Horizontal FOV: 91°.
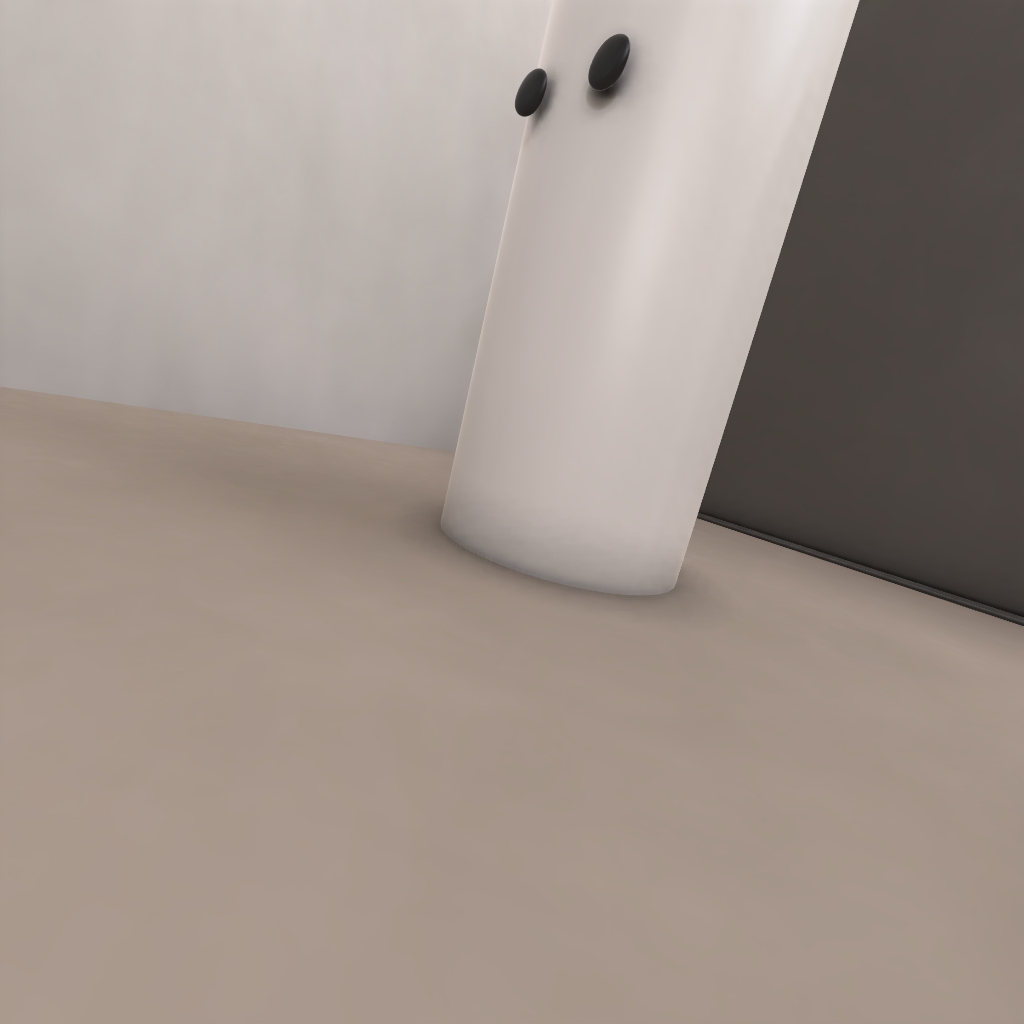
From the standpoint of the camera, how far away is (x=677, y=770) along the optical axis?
0.458 feet

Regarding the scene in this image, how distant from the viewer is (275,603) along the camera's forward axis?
179mm

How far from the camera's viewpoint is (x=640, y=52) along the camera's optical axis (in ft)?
0.766

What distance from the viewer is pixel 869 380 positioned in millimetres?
605

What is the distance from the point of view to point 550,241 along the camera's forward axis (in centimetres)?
26.1

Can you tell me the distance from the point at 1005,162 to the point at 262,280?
86.5cm

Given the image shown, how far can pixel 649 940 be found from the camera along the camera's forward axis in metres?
0.090

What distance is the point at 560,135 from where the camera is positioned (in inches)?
10.13

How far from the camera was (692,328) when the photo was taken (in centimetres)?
25.5

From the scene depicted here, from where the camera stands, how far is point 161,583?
0.571 ft

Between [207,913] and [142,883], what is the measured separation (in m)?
0.012

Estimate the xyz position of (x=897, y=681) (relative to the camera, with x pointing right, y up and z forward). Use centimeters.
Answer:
(19.4, -8.5, 25.2)

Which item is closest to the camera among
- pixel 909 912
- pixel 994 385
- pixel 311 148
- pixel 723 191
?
pixel 909 912

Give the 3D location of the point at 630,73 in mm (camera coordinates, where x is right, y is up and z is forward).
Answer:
(56, 207, 236)

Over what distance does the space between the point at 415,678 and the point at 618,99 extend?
27.5 cm

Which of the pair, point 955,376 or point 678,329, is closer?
point 678,329

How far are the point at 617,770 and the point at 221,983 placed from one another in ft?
0.308

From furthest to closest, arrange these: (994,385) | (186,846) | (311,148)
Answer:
(311,148)
(994,385)
(186,846)

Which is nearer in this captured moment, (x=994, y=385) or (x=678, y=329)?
(x=678, y=329)

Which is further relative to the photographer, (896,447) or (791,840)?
(896,447)

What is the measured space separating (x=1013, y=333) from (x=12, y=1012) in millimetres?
781

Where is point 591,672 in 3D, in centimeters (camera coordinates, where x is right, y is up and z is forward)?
(2.9, -5.9, 18.4)

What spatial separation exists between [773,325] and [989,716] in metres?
0.585
